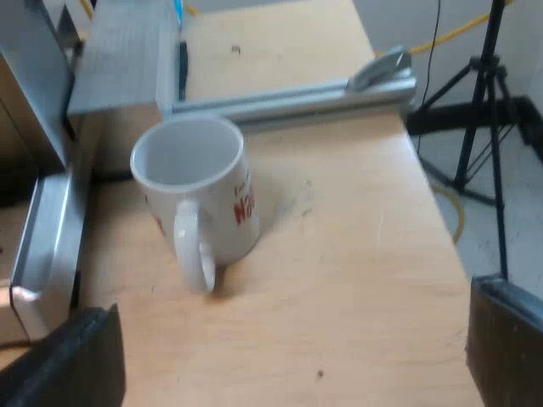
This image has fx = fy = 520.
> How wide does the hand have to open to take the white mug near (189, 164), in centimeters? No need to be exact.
roughly 7 cm
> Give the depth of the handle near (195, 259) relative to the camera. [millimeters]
roughly 340 mm
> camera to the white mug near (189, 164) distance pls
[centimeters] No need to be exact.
roughly 42 cm
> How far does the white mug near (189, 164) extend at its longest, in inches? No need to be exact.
roughly 5 in
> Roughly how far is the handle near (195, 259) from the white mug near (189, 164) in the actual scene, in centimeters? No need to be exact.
roughly 10 cm
